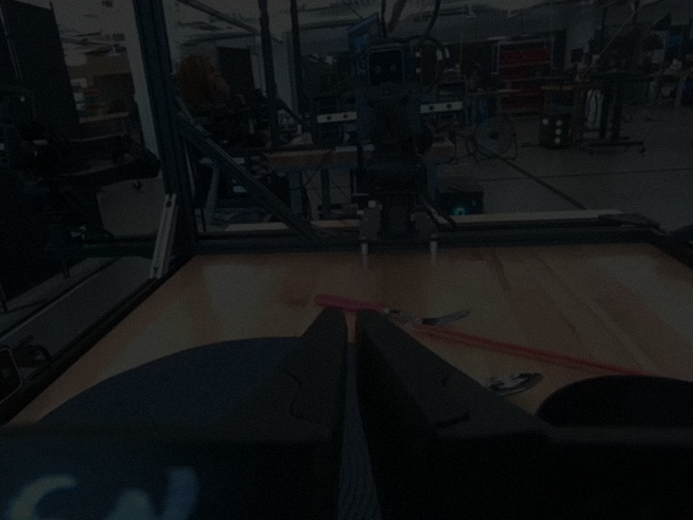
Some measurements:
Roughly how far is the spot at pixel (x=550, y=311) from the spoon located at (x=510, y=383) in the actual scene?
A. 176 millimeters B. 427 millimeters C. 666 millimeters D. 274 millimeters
A
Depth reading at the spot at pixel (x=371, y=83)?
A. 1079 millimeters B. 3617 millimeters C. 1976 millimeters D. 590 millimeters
D
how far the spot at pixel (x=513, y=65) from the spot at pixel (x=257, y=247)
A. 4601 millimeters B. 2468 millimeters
A
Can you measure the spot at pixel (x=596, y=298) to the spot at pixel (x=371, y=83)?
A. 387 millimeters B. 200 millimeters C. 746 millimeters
A
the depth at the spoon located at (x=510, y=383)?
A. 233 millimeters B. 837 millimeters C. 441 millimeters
C
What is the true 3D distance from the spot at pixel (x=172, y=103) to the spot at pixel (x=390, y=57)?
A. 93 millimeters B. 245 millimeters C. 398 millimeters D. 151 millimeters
C
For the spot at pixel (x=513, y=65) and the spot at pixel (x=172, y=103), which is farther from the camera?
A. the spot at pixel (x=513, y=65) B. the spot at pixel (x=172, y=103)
A
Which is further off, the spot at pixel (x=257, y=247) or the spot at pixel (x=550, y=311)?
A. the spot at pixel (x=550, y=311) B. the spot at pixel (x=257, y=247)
B
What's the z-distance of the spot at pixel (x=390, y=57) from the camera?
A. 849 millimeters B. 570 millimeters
B
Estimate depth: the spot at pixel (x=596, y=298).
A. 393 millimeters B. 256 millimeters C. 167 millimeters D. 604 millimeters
D
